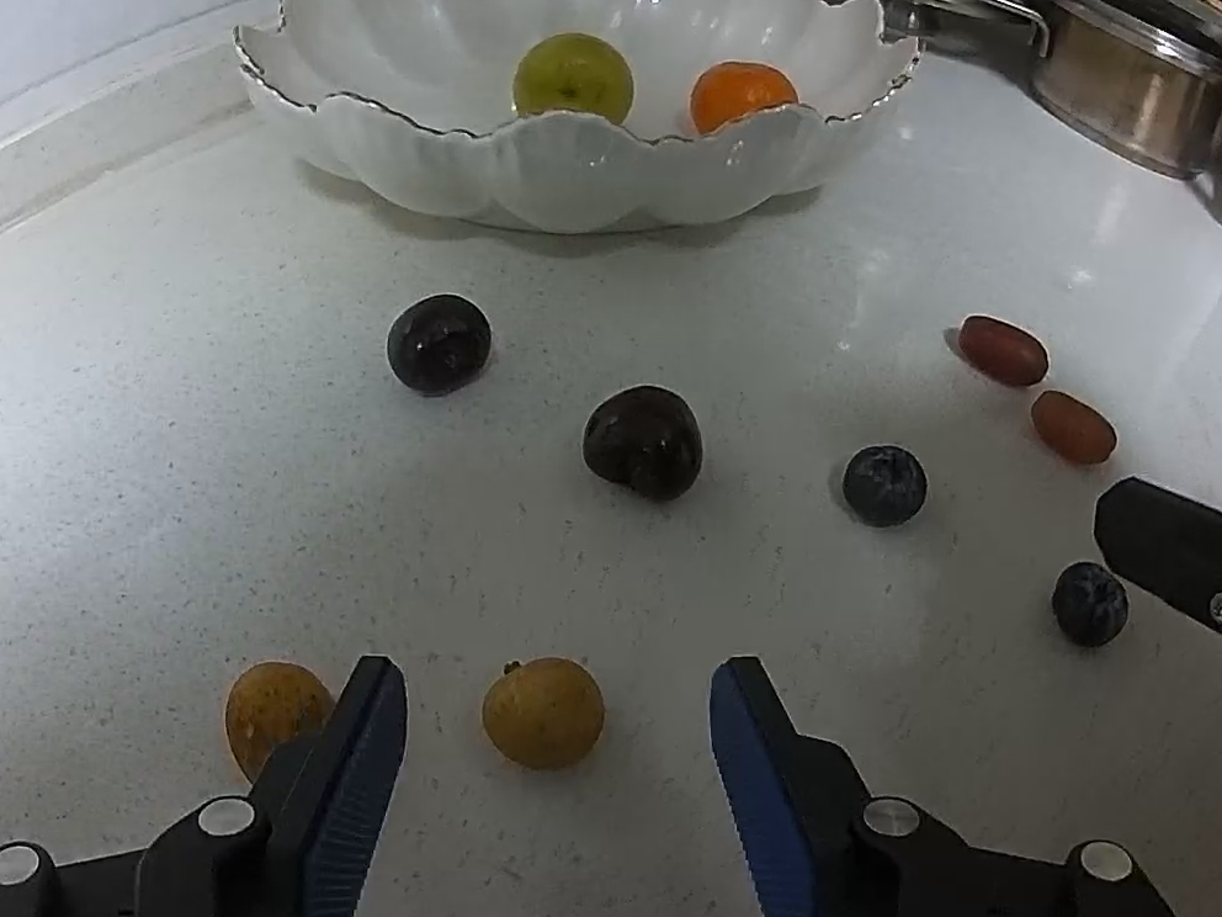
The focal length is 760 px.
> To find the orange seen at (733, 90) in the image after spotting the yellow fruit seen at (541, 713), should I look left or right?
right
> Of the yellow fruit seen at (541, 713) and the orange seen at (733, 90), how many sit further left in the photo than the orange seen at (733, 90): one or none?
one
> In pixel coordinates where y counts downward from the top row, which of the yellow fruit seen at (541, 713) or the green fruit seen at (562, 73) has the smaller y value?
the green fruit
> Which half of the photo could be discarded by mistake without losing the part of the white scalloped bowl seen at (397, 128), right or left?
right
